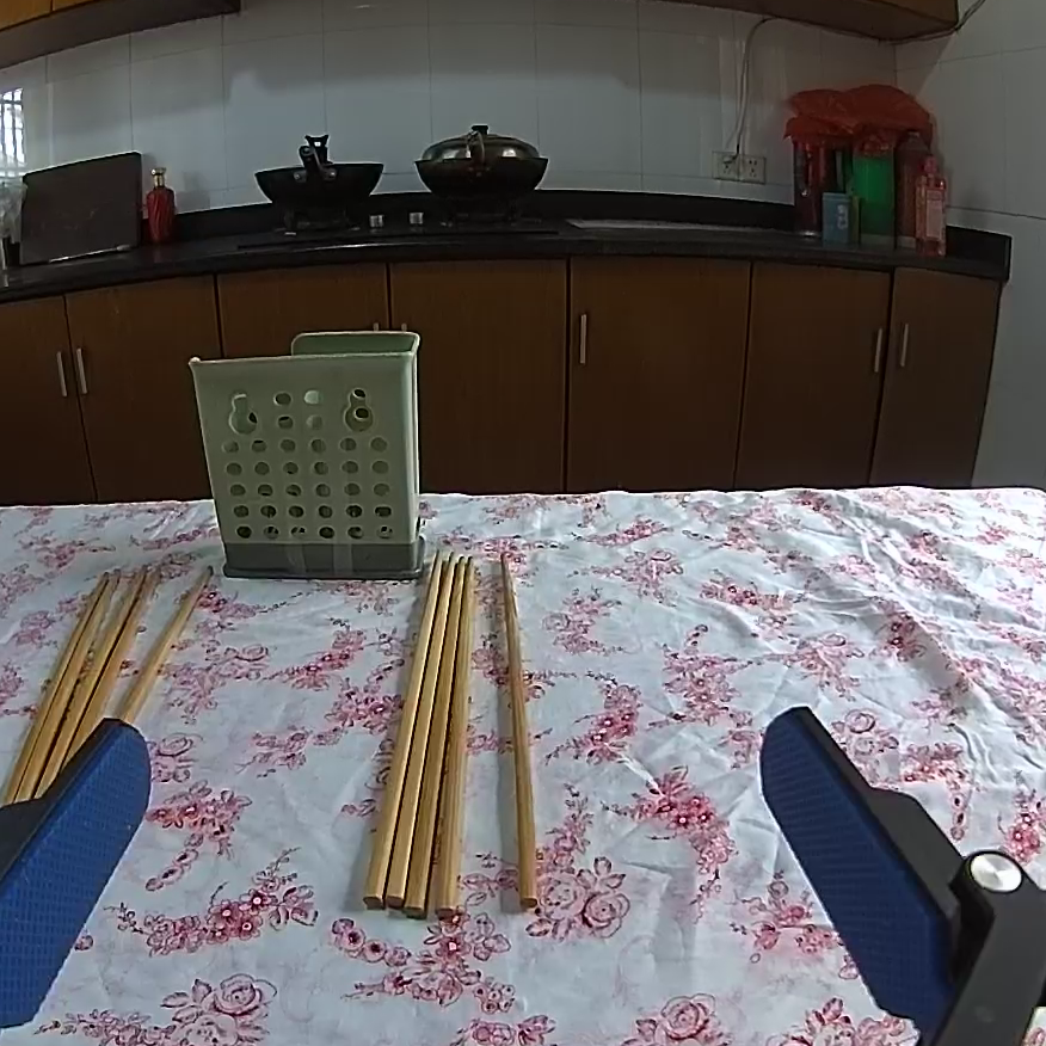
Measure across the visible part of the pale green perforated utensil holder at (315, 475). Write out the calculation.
True span ≈ 13.1 cm
Edge pixels: (205, 462), (419, 455)
Span in the image = √((419 - 205)² + (462 - 455)²) = 214 px
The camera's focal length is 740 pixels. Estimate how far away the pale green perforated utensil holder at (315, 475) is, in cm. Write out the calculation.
Depth = focal length · true span / span in the image = 740 · 13.1 / 214 = 45.3 cm
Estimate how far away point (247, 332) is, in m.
1.51
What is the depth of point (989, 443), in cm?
158.1
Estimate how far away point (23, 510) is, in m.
0.56
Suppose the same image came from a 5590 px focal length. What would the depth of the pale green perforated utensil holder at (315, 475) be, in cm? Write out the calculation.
Depth = focal length · true span / span in the image = 5590 · 13.1 / 214 = 342.2 cm
